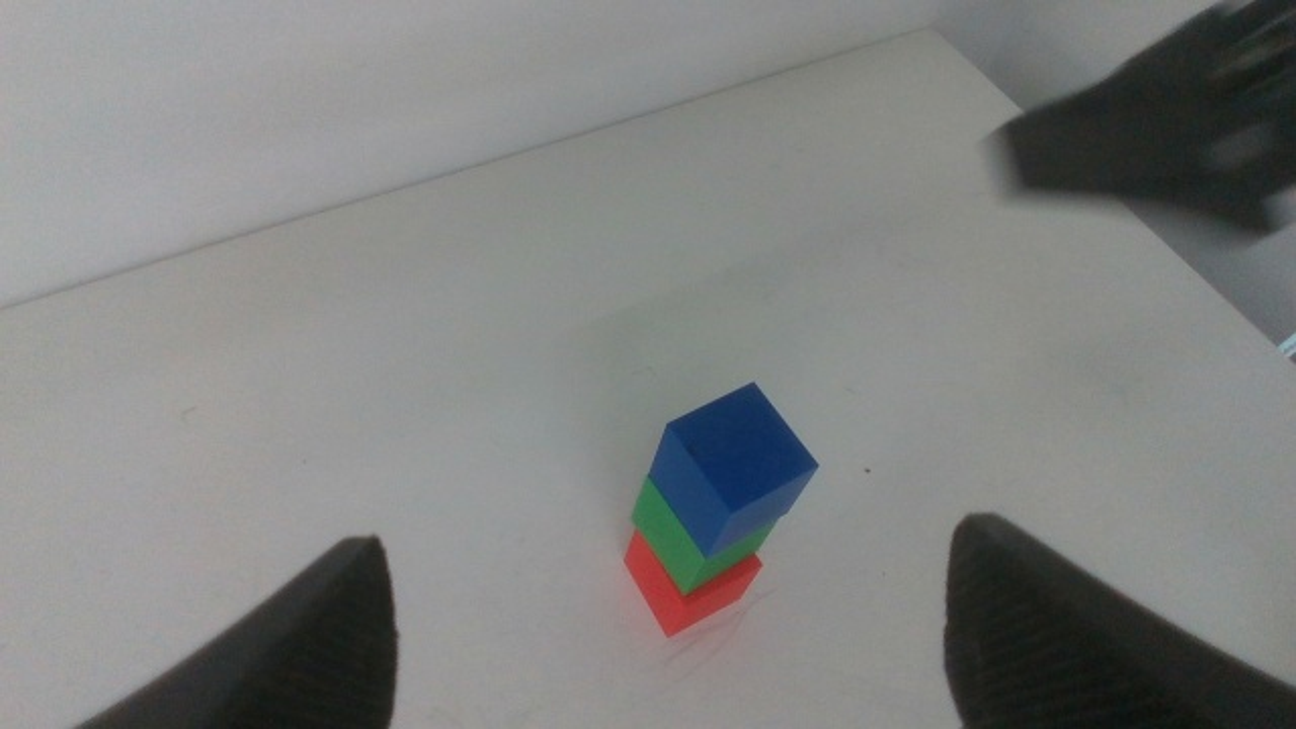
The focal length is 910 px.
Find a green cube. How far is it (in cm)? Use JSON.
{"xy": [691, 568], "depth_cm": 43.7}
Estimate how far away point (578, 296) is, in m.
0.652
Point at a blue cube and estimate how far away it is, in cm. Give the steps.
Pixel: (736, 466)
Opposite edges: (671, 505), (788, 428)
Span in the image = sqrt((788 - 671)^2 + (505 - 428)^2) = 140 px
Real span: about 6.5 cm
Depth = focal length * real span / span in the image = 910 * 6.5 / 140 = 42.2 cm
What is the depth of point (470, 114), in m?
0.626
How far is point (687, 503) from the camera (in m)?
0.416
